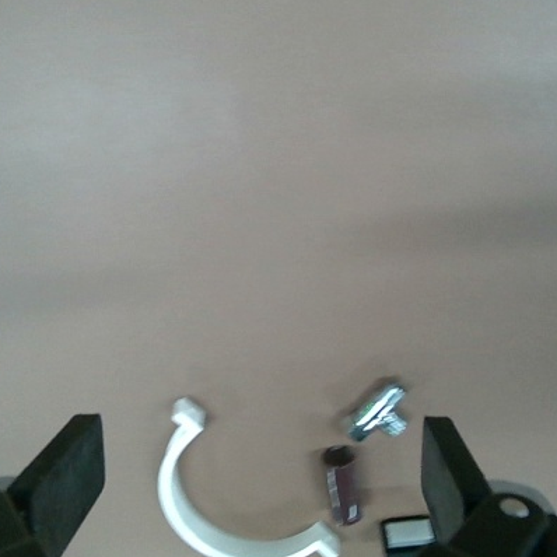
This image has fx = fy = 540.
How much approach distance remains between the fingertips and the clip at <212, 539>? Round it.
Around 31cm to go.
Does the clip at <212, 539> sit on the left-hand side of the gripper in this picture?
yes
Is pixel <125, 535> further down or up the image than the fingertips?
Pixel <125, 535> is further down in the image.
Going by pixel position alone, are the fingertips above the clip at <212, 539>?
Yes.
